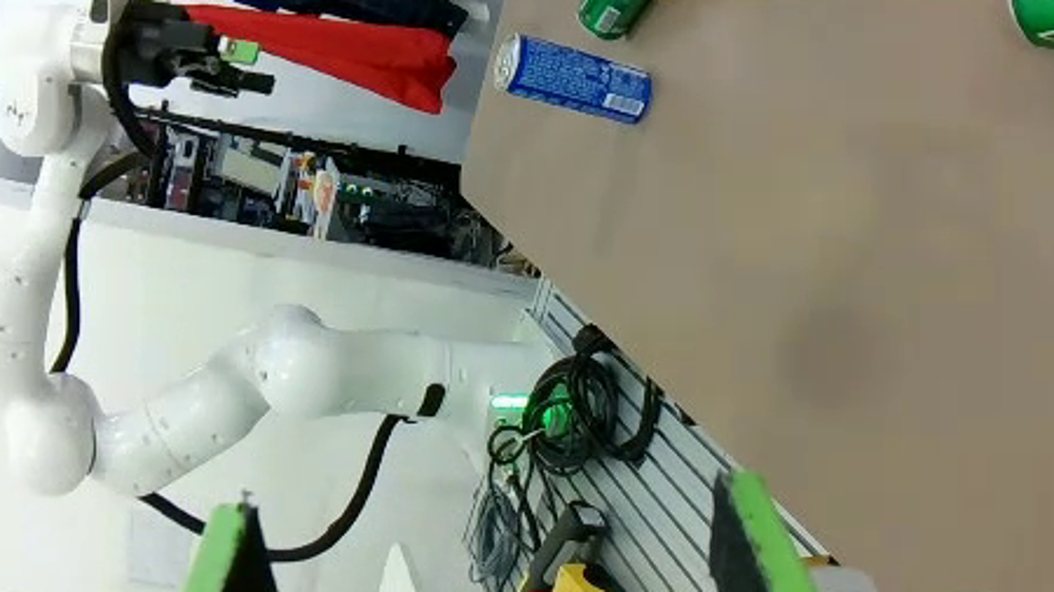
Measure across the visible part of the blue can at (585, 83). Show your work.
Real size ≈ 13.8 cm
Edge pixels: (496, 57), (647, 102)
Apparent size = √((647 − 496)² + (102 − 57)²) = 158 px
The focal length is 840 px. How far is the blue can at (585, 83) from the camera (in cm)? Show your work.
Distance from the camera = focal length × real size / apparent size = 840 × 13.8 / 158 = 73.4 cm
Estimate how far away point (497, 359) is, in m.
1.108
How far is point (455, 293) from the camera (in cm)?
228.2
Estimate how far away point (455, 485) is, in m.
2.414
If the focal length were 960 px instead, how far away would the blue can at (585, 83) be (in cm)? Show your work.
Distance from the camera = focal length × real size / apparent size = 960 × 13.8 / 158 = 83.8 cm
